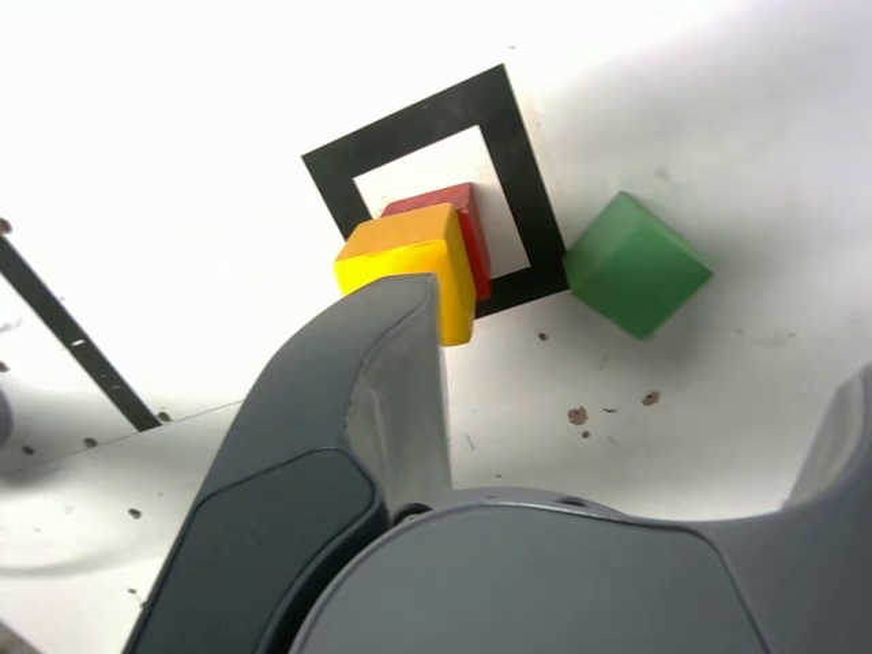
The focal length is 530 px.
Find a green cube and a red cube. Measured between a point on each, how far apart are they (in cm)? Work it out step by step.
Green cube: pixel (634, 271), depth ≈ 21.1 cm
Red cube: pixel (468, 207), depth ≈ 20.9 cm
Gap in the image plane ≈ 7.1 cm
Depth gap = 21.1 - 20.9 = 0.2 cm
Total distance = sqrt(gap in the image plane^2 + depth gap^2) = sqrt(7.1^2 + 0.2^2) = 7.1 cm
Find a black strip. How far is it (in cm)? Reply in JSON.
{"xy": [79, 350], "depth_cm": 31.3}
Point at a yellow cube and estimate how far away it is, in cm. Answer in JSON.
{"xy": [423, 239], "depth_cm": 17.5}
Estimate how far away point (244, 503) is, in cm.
7.1
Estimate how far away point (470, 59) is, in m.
0.216
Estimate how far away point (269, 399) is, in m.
0.087
